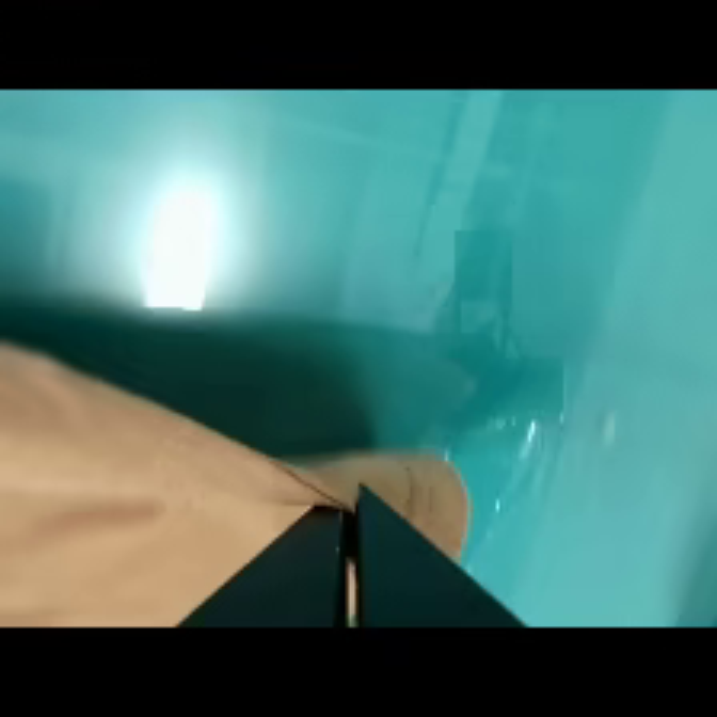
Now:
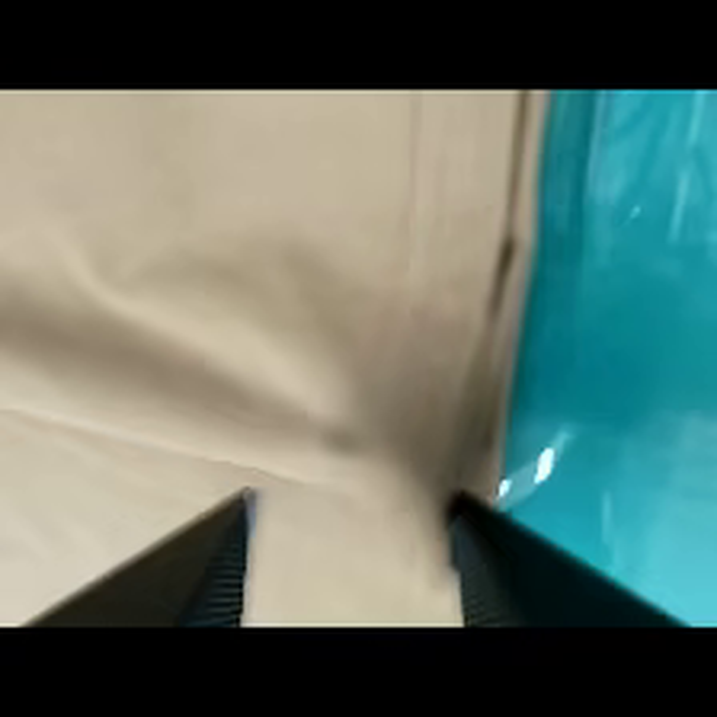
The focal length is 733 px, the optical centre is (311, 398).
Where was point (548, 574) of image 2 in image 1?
on the gripper
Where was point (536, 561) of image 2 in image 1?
on the gripper
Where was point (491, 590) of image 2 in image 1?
on the gripper
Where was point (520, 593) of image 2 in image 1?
on the gripper
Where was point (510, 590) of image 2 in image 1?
on the gripper
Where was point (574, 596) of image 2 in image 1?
on the gripper
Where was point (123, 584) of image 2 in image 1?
on the gripper
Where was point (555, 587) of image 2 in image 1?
on the gripper
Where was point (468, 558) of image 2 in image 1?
on the gripper
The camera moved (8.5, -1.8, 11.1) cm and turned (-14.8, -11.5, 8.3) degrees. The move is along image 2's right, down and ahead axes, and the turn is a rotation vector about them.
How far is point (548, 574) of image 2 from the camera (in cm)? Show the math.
Same point in image 1: it moves with the camera, so can't triangulate
Depth by eye: about 12.0 cm
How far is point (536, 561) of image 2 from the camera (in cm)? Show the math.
Same point in image 1: it moves with the camera, so can't triangulate
Depth by eye: about 12.6 cm
